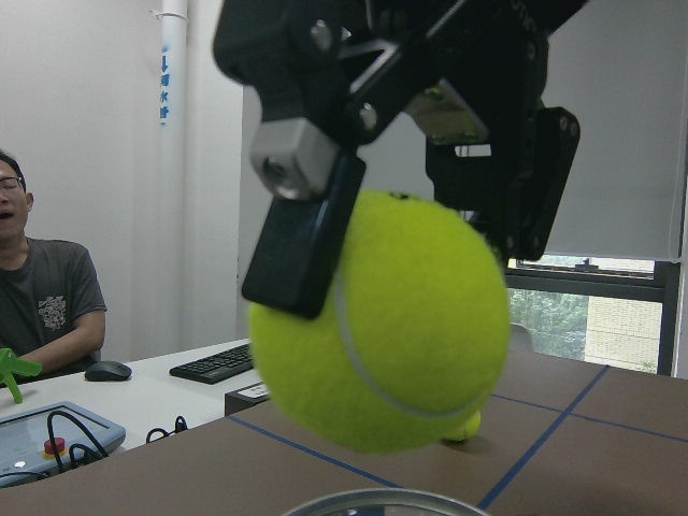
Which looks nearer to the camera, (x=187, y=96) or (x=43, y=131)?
(x=43, y=131)

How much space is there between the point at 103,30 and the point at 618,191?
2.570 m

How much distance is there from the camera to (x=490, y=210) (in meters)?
0.171

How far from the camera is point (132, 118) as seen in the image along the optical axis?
2.620 metres

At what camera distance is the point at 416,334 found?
111 mm

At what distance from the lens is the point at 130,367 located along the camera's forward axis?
1333mm

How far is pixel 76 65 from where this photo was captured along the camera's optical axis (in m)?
2.386

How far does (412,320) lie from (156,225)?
8.727ft

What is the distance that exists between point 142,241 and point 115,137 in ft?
1.801

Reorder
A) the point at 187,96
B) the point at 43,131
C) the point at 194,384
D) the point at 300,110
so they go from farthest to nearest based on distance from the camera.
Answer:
the point at 187,96 → the point at 43,131 → the point at 194,384 → the point at 300,110

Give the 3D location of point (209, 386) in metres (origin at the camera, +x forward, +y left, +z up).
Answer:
(1.205, 0.326, -0.305)

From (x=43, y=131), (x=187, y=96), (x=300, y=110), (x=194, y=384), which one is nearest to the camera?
(x=300, y=110)

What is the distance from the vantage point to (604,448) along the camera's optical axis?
70.9cm

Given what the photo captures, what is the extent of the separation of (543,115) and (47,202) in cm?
260.1

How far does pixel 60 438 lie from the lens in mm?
785

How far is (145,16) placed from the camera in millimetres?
2635

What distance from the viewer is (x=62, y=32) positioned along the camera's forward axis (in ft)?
7.630

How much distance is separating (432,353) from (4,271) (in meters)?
1.658

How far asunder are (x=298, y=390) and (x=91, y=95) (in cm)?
276.7

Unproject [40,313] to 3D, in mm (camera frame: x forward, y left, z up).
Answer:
(1479, 903, -158)

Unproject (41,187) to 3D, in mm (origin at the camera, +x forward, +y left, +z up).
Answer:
(2299, 1398, 335)

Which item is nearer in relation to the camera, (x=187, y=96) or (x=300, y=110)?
(x=300, y=110)

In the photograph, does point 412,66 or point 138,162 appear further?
point 138,162
